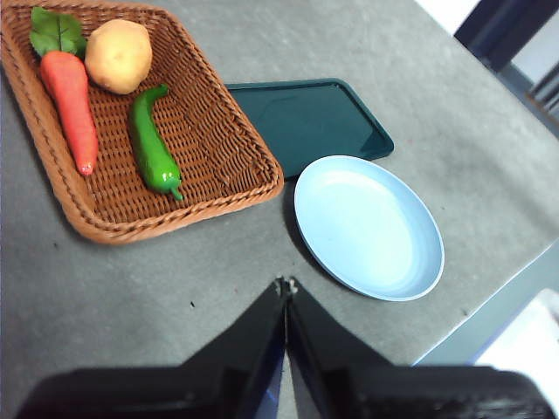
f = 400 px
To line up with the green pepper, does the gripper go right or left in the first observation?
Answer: Left.
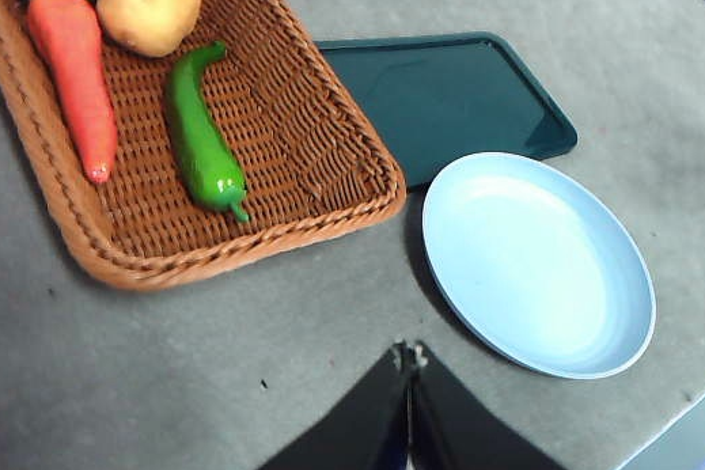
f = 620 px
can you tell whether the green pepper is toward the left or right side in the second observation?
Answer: Left.
